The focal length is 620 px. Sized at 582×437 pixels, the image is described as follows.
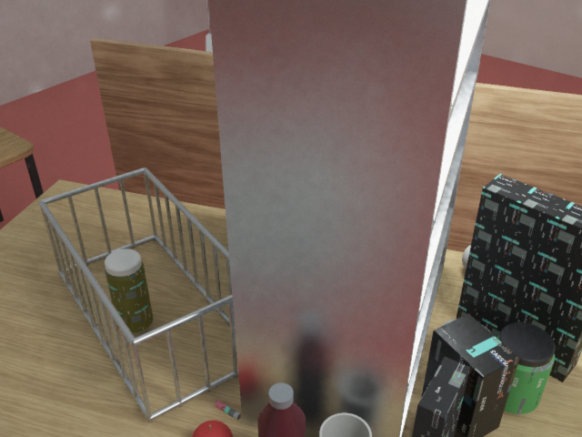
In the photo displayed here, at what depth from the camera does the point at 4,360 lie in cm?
104.7

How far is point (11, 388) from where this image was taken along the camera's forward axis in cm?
100.0

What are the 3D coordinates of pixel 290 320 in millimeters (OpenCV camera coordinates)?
(-1, 128, 780)

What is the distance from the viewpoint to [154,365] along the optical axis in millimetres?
1036

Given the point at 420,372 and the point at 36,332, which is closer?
the point at 420,372

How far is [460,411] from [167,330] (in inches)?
16.94

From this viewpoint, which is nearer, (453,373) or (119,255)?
(453,373)

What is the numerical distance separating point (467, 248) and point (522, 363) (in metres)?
0.344

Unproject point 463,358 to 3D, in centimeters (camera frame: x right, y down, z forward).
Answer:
(23.4, 19.0, 84.3)

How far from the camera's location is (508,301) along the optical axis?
3.298 feet

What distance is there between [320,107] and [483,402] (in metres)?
0.502

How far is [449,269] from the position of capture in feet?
4.044

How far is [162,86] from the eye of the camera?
1566 millimetres

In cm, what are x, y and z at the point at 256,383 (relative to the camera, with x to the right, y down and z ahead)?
(-4.8, 23.1, 87.4)

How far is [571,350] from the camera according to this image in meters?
0.959

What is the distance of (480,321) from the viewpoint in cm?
106.7

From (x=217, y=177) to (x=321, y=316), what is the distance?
38.29 inches

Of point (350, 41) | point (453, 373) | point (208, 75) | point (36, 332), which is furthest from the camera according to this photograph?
point (208, 75)

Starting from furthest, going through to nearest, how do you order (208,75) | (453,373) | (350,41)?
(208,75) > (453,373) > (350,41)

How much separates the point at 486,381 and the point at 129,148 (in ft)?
3.938

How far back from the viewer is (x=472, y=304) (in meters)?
1.064

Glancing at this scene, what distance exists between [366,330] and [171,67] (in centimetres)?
100.6

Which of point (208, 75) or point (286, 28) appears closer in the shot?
point (286, 28)
